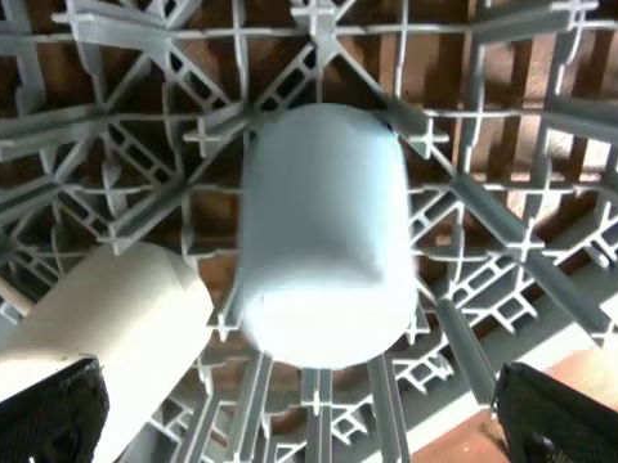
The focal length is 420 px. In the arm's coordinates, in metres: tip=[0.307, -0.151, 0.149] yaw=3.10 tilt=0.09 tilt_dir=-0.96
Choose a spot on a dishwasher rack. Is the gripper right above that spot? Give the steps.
Dishwasher rack: pixel (511, 153)
Going straight down, the gripper lands at: (309, 289)
Gap right in the image ≈ 0.102 m
Gap up in the image ≈ 0.027 m
Image right, in the arm's axes = (cos(yaw), sin(yaw)) = (cos(3.10), sin(3.10)) = (-0.999, 0.042)
Image up, in the arm's axes = (-sin(yaw), cos(yaw)) = (-0.042, -0.999)
Move = gap right * image right + gap up * image up = 0.102 * (-0.999, 0.042) + 0.027 * (-0.042, -0.999) = (-0.103, -0.023) m
Target = tip + move = (0.307, -0.151) + (-0.103, -0.023) = (0.204, -0.174) m
Length of the move = sqrt((-0.103)^2 + (-0.023)^2) = 0.106 m
Lined up (within 0.02 m)? 0.106 >= 0.02, so no
